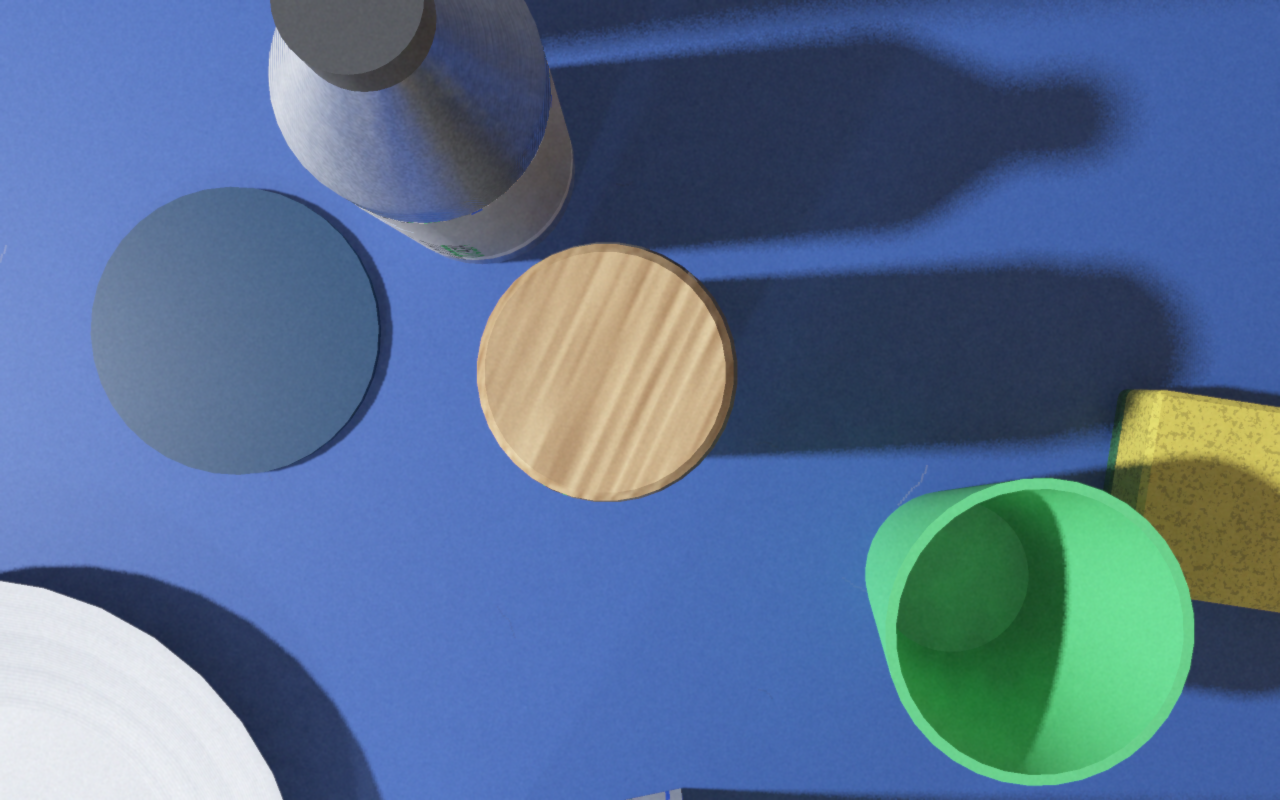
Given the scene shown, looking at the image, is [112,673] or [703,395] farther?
[112,673]

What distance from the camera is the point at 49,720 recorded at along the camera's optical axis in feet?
1.281

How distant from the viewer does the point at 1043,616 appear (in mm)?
375

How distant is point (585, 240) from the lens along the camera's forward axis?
39.0 cm

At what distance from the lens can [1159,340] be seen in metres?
0.391

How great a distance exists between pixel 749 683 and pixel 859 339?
0.429 feet

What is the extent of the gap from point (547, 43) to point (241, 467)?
0.187m

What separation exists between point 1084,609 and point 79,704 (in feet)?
1.142

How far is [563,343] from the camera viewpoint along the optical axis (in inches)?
9.60

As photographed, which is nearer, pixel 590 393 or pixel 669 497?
pixel 590 393

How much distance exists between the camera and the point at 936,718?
319 mm

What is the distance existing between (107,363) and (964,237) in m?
0.310

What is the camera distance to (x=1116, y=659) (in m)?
0.331

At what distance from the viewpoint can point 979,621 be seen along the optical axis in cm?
39.0

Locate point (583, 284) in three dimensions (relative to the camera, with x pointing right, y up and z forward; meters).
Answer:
(-0.013, 0.026, 0.244)

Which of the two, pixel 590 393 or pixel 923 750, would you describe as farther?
pixel 923 750

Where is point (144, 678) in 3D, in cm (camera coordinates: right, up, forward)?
(-17.1, -9.6, 37.6)
